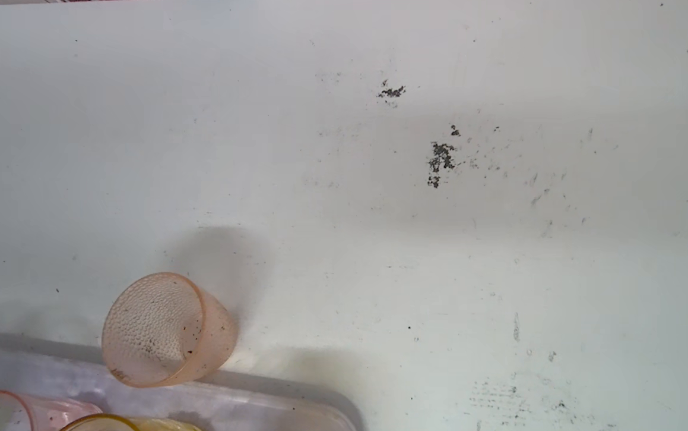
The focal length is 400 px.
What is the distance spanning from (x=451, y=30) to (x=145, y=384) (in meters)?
0.419

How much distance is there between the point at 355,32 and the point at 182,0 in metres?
0.227

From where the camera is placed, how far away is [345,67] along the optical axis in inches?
17.56

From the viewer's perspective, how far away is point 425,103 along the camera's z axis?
0.411 metres

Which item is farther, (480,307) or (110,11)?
(110,11)

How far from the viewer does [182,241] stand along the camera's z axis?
0.405m

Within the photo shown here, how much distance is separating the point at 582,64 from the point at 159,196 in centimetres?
45.0

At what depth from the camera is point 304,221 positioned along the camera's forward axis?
0.388m

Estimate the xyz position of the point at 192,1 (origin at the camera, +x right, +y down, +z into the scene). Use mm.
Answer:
(-181, -245, 524)

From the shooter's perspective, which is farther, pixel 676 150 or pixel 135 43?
pixel 135 43

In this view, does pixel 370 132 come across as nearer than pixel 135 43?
Yes

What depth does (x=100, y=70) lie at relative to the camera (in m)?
0.507

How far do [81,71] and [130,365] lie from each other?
0.364 m

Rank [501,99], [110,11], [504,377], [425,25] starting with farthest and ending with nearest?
[110,11]
[425,25]
[501,99]
[504,377]

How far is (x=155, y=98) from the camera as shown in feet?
1.562

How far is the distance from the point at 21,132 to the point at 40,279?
175 mm

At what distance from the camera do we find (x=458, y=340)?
321 mm

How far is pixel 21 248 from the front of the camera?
1.425ft

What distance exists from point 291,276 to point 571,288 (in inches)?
9.64

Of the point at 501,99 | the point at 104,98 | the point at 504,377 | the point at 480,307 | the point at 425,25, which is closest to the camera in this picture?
the point at 504,377

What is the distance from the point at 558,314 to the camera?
31.3 cm

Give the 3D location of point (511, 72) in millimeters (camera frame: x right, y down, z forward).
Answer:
(177, -140, 405)

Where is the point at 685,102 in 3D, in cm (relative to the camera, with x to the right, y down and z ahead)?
(33.5, -10.3, 35.7)
